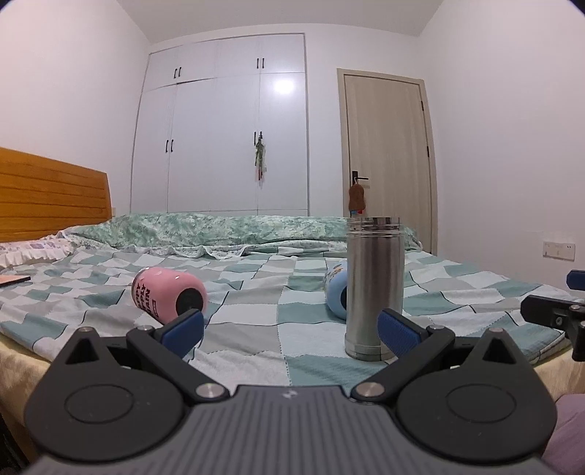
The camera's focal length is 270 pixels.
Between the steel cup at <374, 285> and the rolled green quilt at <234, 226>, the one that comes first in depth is the steel cup.
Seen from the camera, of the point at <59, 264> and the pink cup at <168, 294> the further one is the point at <59, 264>.
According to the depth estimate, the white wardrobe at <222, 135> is 2.3 m from the camera.
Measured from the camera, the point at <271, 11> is 2.0 m away.
